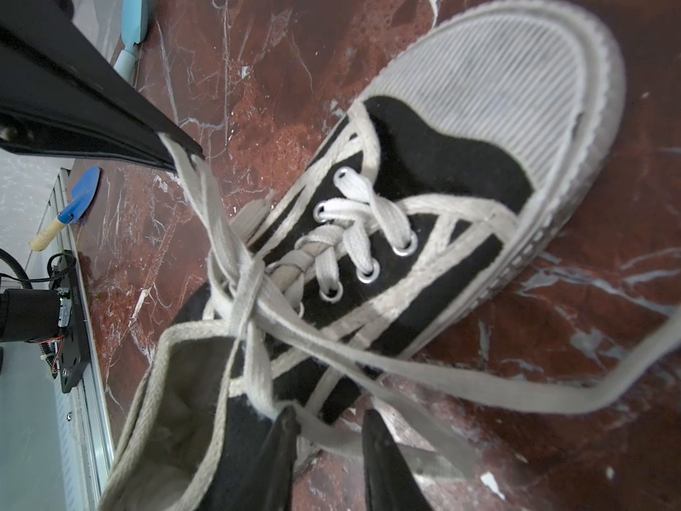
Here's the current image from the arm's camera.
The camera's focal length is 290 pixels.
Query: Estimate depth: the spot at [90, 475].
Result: 29.4 centimeters
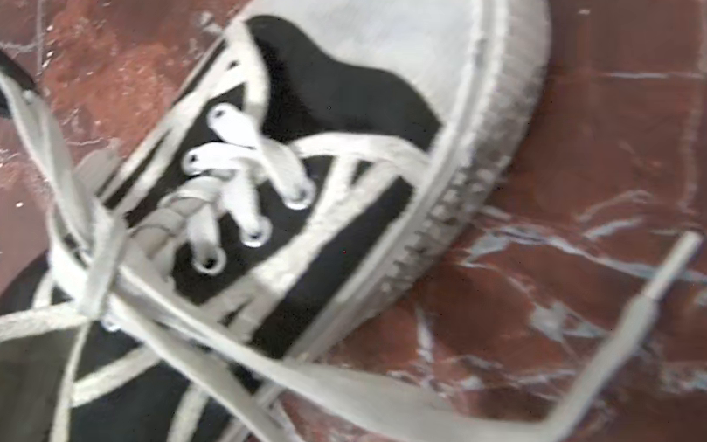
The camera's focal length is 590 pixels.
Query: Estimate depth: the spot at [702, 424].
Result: 16.2 centimeters
